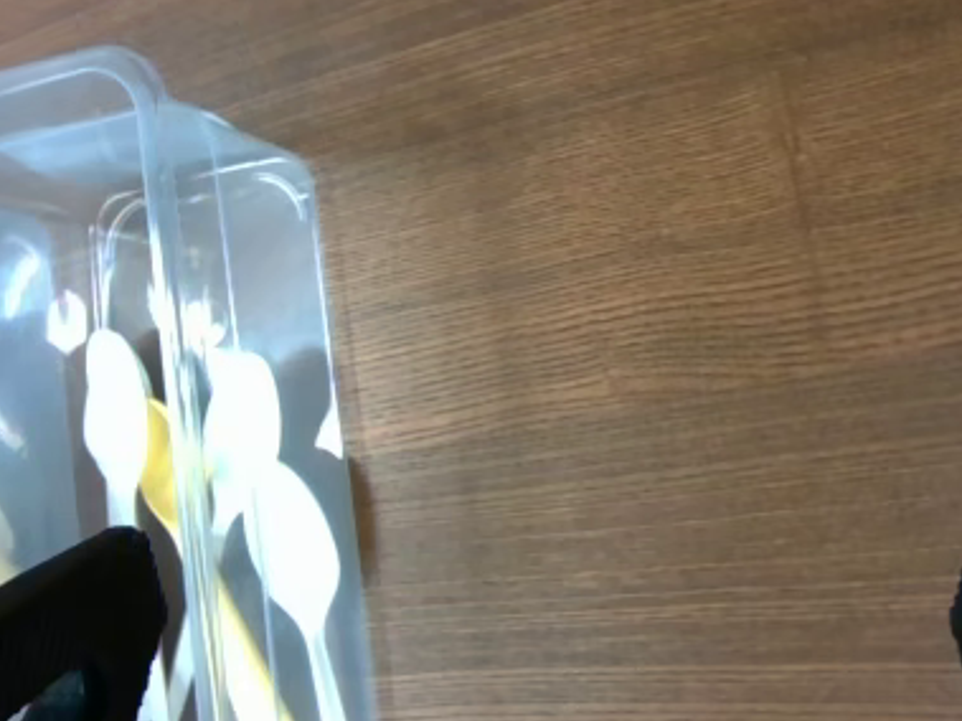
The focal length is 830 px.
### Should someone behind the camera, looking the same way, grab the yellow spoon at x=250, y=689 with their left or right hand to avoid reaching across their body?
left

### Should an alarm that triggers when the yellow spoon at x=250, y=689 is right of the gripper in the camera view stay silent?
yes

